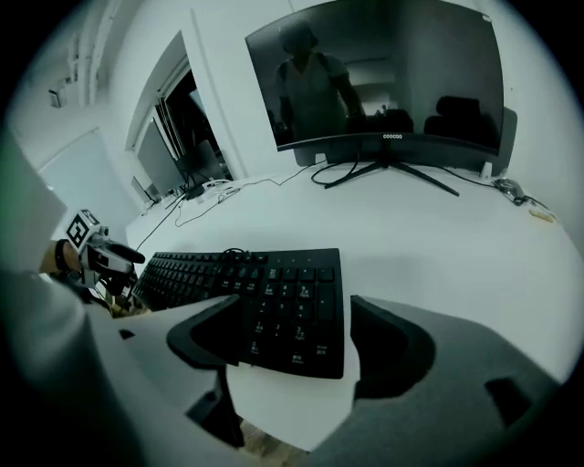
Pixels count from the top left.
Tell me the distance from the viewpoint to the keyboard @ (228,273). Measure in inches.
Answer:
About 6.4 inches.
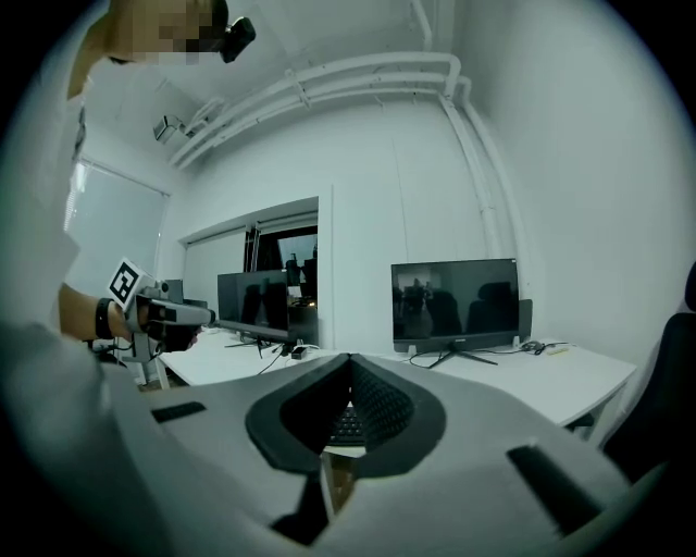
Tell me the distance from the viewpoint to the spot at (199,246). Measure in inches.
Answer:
About 65.6 inches.
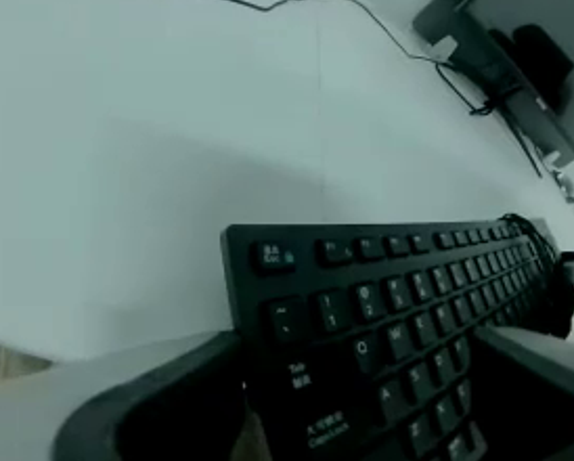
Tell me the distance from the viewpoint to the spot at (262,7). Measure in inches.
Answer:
About 9.6 inches.
